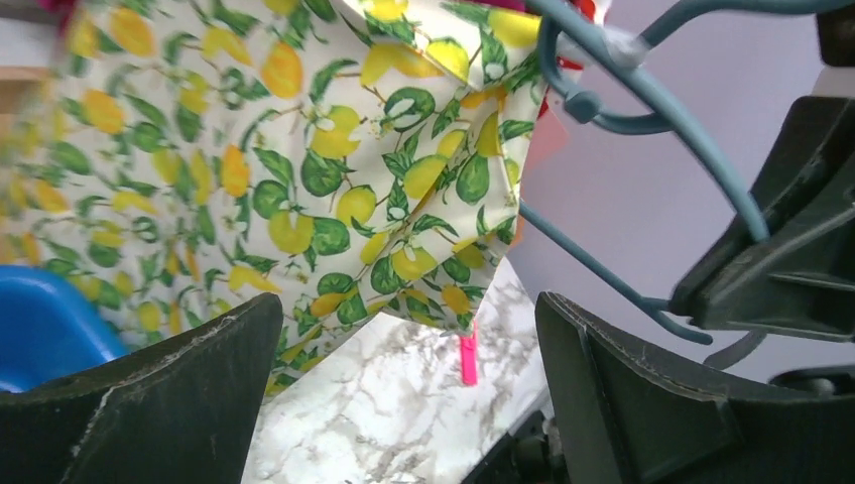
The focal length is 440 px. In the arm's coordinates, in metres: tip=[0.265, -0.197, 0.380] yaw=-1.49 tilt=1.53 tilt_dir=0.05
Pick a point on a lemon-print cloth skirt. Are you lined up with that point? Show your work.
Lemon-print cloth skirt: at (262, 145)
Spot straight below the gripper: (155, 469)
Error right in the image ≈ -0.053 m (as if seen from straight overhead; perspective puts the point's pixel right of the landing spot)
Error up in the image ≈ 0.095 m
Image right, in the arm's axes = (cos(yaw), sin(yaw)) = (cos(-1.49), sin(-1.49)) = (0.081, -0.997)
Image up, in the arm's axes = (-sin(yaw), cos(yaw)) = (0.997, 0.081)
Move = error right × image right + error up × image up = -0.053 × (0.081, -0.997) + 0.095 × (0.997, 0.081) = (0.090, 0.061) m
Goal = tip + move = (0.265, -0.197) + (0.090, 0.061) = (0.355, -0.136) m
Length of the move = √(0.090² + 0.061²) = 0.109 m
Lined up (within 0.02 m)? 0.109 ≥ 0.02, so no
